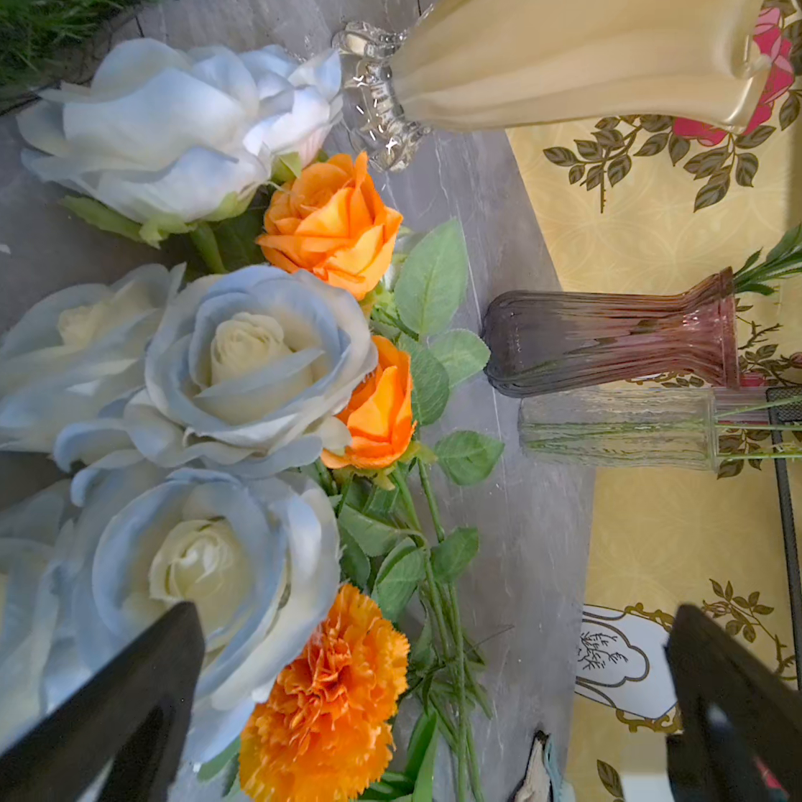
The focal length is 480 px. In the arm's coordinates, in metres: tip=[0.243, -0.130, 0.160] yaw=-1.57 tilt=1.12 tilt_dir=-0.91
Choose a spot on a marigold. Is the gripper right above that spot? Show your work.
Marigold: pixel (317, 737)
Where the gripper would land: (204, 571)
Gap right in the image ≈ 0.066 m
Gap up in the image ≈ -0.078 m
Image right, in the arm's axes = (cos(yaw), sin(yaw)) = (cos(-1.57), sin(-1.57)) = (0.001, -1.000)
Image up, in the arm's axes = (-sin(yaw), cos(yaw)) = (1.000, 0.001)
Move = gap right × image right + gap up × image up = 0.066 × (0.001, -1.000) + (-0.078) × (1.000, 0.001) = (-0.078, -0.066) m
Target = tip + move = (0.243, -0.130) + (-0.078, -0.066) = (0.165, -0.196) m
Length of the move = √((-0.078)² + (-0.066)²) = 0.102 m
Lined up (within 0.02 m)? 0.102 ≥ 0.02, so no
